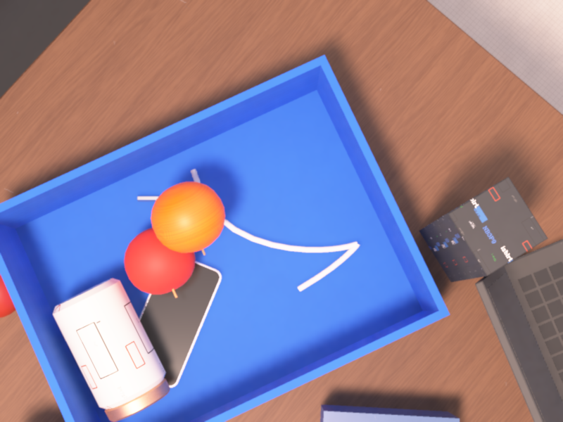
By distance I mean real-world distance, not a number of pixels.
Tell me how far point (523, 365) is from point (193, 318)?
0.371m

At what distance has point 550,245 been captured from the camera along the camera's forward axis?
1.139m

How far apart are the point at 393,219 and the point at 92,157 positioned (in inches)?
14.33

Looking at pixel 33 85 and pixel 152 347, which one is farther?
pixel 33 85

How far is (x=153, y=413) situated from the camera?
44.39 inches

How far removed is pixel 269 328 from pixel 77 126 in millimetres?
323

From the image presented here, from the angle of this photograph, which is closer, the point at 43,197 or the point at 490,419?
the point at 43,197

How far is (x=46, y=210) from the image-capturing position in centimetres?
112.9

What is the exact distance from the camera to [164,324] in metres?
1.129

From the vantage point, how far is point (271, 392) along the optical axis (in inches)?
39.94

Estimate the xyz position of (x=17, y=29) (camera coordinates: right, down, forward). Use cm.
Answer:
(-32.0, -22.0, 121.0)

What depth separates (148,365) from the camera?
1060mm

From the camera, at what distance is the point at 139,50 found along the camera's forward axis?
117.3 centimetres

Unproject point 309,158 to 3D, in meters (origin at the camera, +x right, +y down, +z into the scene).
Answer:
(0.032, -0.061, 1.157)

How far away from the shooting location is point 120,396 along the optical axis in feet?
3.433

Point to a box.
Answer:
[483,233]

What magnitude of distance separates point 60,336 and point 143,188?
0.191 m
